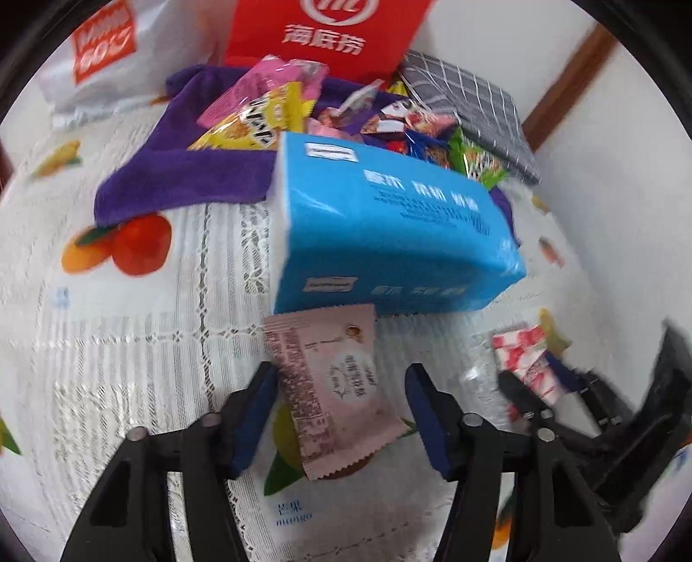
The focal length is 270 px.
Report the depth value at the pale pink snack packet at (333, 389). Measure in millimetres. Roughly 111 millimetres
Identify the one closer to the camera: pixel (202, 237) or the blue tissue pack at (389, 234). The blue tissue pack at (389, 234)
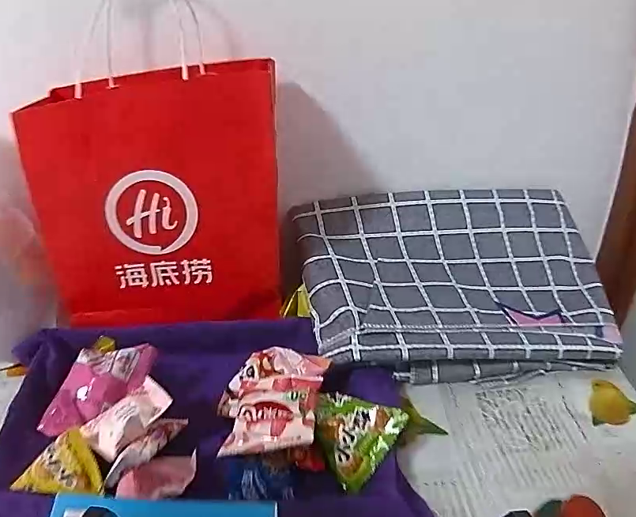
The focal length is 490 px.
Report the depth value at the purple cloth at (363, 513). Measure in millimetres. Roughly 294 millimetres
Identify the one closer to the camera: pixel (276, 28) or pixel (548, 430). Pixel (548, 430)
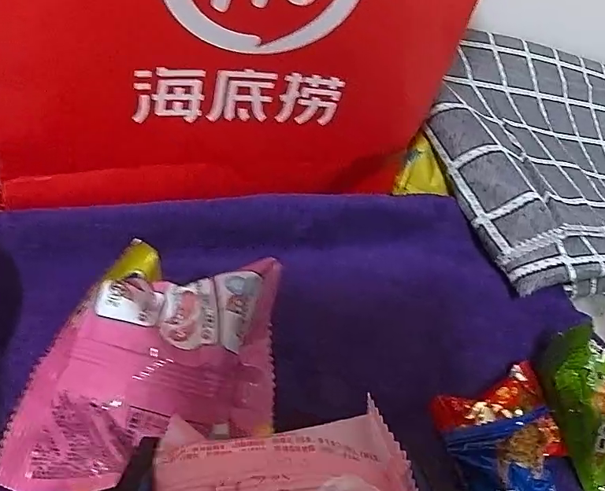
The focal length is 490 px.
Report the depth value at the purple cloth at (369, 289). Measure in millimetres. Roughly 261 millimetres
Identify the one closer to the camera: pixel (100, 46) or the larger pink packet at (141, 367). The larger pink packet at (141, 367)
